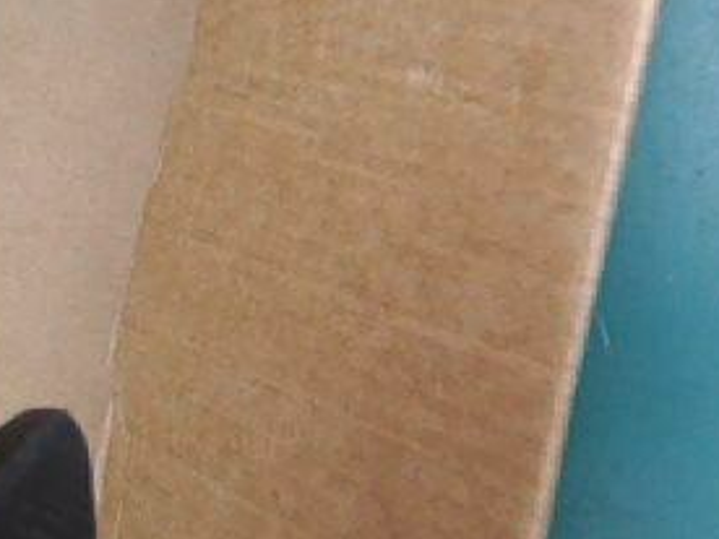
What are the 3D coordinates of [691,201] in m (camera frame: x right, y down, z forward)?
(0.075, -0.015, 0.287)

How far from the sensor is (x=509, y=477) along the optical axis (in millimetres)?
173

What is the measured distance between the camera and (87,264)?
317mm

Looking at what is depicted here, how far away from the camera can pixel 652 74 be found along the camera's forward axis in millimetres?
289

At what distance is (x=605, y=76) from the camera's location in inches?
6.64

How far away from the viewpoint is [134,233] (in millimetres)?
316

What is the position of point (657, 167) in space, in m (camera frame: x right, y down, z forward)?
(0.068, -0.023, 0.289)

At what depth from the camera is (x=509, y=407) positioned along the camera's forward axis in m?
0.174

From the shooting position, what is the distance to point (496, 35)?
0.182m

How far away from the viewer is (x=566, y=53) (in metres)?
0.174

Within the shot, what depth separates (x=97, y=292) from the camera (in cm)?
31.7

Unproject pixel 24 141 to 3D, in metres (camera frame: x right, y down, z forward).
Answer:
(-0.081, -0.031, 0.319)
